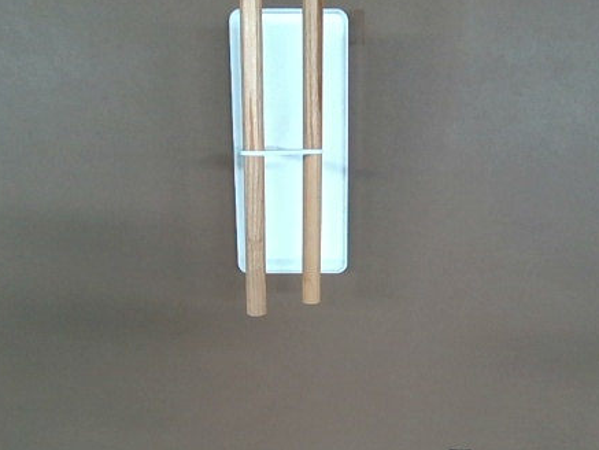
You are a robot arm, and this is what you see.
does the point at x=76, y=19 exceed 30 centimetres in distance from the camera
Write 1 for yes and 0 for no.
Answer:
1
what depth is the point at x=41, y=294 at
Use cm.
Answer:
~53.5 centimetres
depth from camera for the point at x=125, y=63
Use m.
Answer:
~0.500 metres
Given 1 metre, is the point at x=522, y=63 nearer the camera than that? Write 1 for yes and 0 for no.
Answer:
1
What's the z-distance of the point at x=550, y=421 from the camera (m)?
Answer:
~0.534 metres
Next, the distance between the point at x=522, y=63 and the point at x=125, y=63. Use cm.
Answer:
~36.2 centimetres
